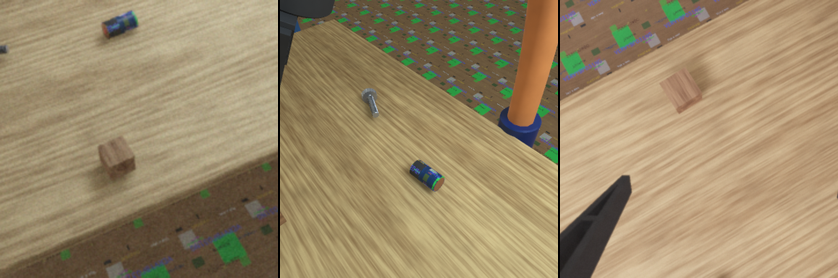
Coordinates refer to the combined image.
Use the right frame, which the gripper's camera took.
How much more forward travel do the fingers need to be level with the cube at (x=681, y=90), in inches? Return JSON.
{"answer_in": 8.9}
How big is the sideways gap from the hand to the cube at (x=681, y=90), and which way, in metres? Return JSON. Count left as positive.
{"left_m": 0.050}
